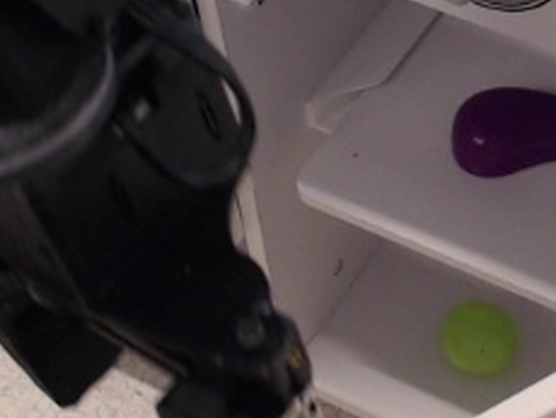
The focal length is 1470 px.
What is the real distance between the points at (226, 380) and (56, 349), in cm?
7.5
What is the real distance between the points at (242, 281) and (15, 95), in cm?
6.0
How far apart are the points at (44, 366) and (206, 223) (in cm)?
7.2
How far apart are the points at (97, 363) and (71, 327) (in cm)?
1.6
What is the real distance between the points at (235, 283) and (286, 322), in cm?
1.6
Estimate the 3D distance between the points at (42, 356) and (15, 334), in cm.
1.2
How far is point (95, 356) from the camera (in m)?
0.347
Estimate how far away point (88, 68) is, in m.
0.258
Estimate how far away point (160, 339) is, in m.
0.272
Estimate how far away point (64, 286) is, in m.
0.278
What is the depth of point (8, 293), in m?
0.313
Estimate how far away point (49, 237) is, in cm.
26.3
